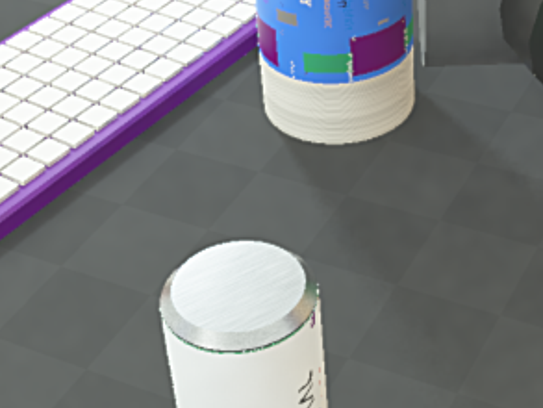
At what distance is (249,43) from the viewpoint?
2.637 feet

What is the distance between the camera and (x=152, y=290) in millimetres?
645

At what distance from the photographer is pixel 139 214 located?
69.2cm

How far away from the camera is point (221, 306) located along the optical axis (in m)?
0.434

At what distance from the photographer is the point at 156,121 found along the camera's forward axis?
754mm

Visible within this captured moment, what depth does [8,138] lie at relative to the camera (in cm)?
73.0

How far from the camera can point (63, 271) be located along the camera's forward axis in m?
0.661

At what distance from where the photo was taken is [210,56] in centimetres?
78.3
